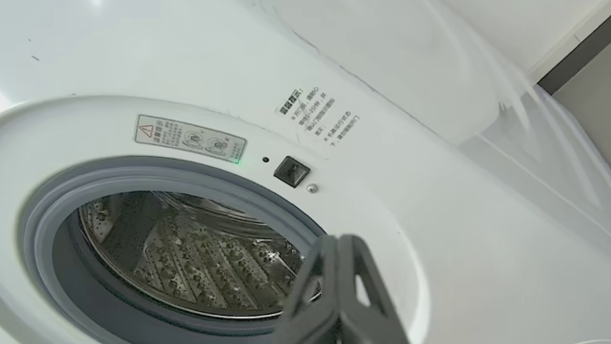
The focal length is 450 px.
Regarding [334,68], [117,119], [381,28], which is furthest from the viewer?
[381,28]

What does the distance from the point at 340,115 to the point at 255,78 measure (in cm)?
5.9

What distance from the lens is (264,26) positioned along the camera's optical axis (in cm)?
27.6

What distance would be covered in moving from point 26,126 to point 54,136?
0.78 inches

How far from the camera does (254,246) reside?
0.874 m

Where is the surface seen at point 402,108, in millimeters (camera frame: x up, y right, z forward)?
(42, 64, 302)

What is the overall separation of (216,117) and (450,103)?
188mm

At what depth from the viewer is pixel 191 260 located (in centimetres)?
77.3

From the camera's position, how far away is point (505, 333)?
42.8 centimetres

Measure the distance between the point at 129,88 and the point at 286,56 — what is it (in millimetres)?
108

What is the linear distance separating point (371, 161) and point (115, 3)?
0.186 meters

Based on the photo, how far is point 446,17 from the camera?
0.656m

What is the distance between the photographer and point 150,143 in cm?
35.9

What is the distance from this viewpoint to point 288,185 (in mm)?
367

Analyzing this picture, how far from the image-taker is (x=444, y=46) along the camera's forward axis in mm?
507

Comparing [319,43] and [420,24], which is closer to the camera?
[319,43]

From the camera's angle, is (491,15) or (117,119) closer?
(117,119)

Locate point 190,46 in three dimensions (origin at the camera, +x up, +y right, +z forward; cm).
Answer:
(7.6, -7.0, 28.7)

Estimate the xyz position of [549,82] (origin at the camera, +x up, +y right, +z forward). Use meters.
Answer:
(0.177, 0.479, 0.881)

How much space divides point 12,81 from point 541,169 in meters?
0.432

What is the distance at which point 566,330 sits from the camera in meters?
0.418

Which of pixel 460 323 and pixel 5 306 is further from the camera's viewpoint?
pixel 5 306

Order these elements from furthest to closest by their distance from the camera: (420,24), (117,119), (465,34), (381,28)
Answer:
(465,34) → (420,24) → (381,28) → (117,119)
